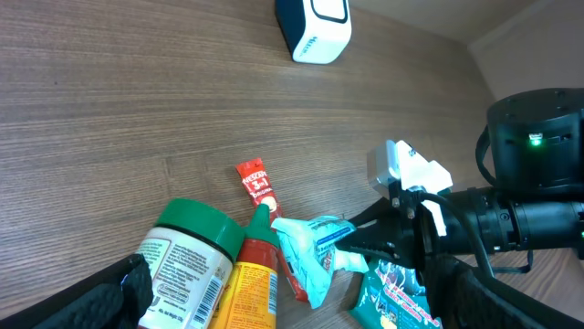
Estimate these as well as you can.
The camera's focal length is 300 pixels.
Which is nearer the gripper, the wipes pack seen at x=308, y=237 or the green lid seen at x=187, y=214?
That would be the green lid.
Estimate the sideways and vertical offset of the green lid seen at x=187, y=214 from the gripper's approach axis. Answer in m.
It's 0.072 meters left and 0.049 meters down in the gripper's frame.
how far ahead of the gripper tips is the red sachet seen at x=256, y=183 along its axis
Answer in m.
0.196 meters more.
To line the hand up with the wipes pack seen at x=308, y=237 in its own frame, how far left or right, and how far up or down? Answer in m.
It's 0.015 meters right and 0.106 meters down.
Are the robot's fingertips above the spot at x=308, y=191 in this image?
No.
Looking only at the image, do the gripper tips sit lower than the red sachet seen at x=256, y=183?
Yes.
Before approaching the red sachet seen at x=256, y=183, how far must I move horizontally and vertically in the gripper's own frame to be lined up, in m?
You'd move 0.037 meters left and 0.079 meters down.
